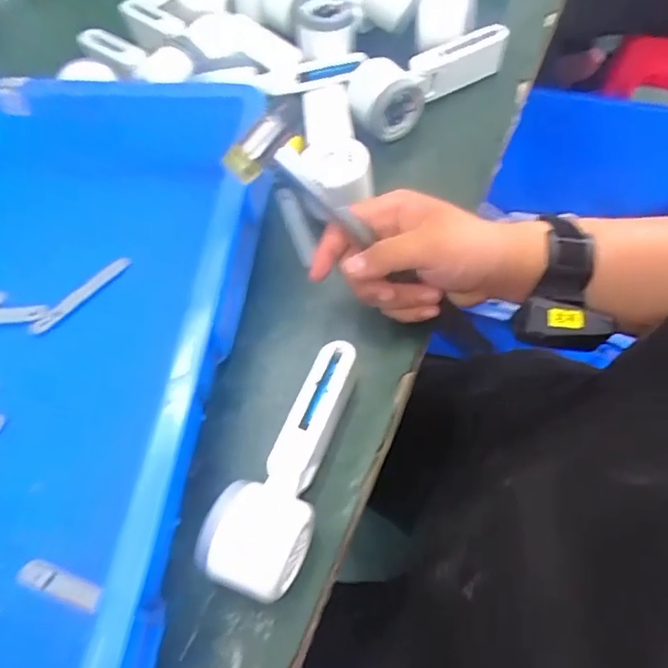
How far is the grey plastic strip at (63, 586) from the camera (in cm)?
35.5
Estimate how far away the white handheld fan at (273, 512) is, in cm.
36.3
